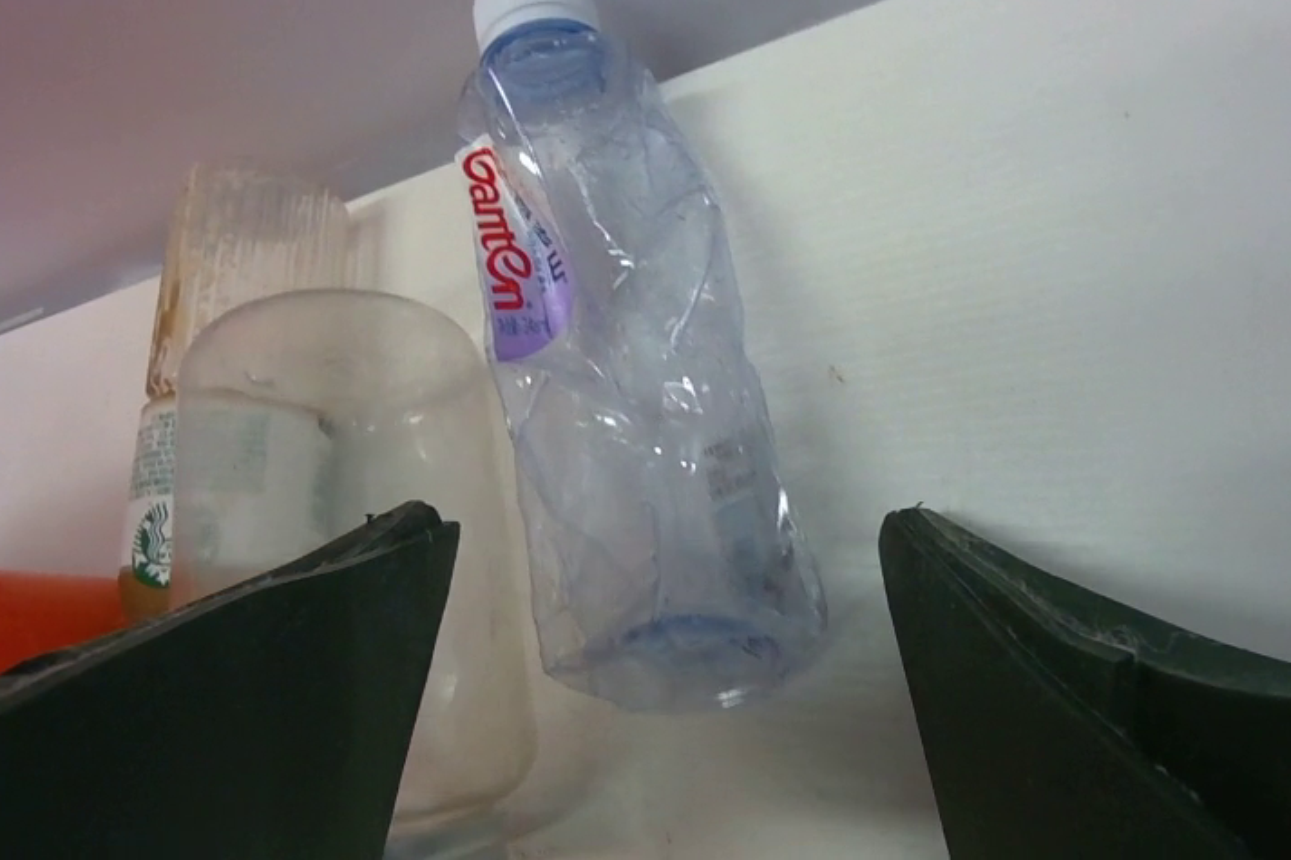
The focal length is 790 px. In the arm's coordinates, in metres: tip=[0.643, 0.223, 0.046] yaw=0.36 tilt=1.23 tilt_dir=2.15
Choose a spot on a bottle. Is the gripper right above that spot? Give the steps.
Bottle: pixel (576, 104)
Going straight down, the gripper lands at: (719, 535)
Gap right in the image ≈ -0.025 m
Gap up in the image ≈ 0.103 m
Image right, in the arm's axes = (cos(yaw), sin(yaw)) = (cos(0.36), sin(0.36)) = (0.936, 0.352)
Image up, in the arm's axes = (-sin(yaw), cos(yaw)) = (-0.352, 0.936)
Move = gap right × image right + gap up × image up = -0.025 × (0.936, 0.352) + 0.103 × (-0.352, 0.936) = (-0.060, 0.088) m
Goal = tip + move = (0.643, 0.223) + (-0.060, 0.088) = (0.583, 0.311) m
Distance to move = √((-0.060)² + 0.088²) = 0.107 m
Lined up (within 0.02 m)? 0.107 ≥ 0.02, so no
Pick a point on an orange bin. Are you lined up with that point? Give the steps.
Orange bin: pixel (0, 616)
Going straight down, the gripper lands at: (719, 535)
Gap right in the image ≈ -0.206 m
Gap up in the image ≈ -0.014 m
Image right, in the arm's axes = (cos(yaw), sin(yaw)) = (cos(0.36), sin(0.36)) = (0.936, 0.352)
Image up, in the arm's axes = (-sin(yaw), cos(yaw)) = (-0.352, 0.936)
Move = gap right × image right + gap up × image up = -0.206 × (0.936, 0.352) + (-0.014) × (-0.352, 0.936) = (-0.188, -0.086) m
Goal = tip + move = (0.643, 0.223) + (-0.188, -0.086) = (0.455, 0.137) m
Distance to move = √((-0.188)² + (-0.086)²) = 0.207 m
Lined up (within 0.02 m)? 0.207 ≥ 0.02, so no
